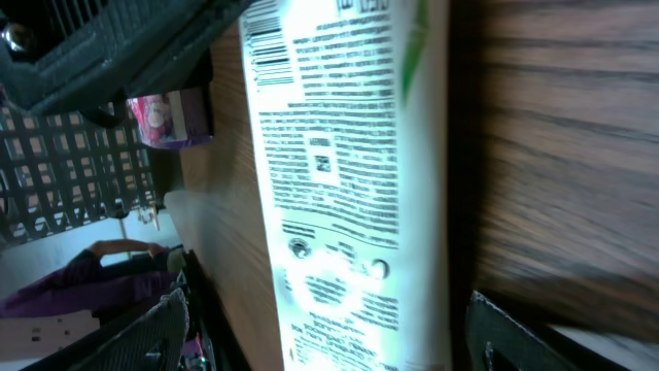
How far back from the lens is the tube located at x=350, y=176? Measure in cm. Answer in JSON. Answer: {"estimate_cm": 8.3}
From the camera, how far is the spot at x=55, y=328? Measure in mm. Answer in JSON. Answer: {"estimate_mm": 373}
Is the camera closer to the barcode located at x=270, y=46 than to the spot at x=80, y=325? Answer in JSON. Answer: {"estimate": true}
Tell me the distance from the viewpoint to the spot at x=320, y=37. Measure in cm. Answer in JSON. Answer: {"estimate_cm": 7.4}
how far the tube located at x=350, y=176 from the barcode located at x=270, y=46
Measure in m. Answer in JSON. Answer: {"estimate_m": 0.038}
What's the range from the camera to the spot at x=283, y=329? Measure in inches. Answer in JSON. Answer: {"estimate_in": 4.8}
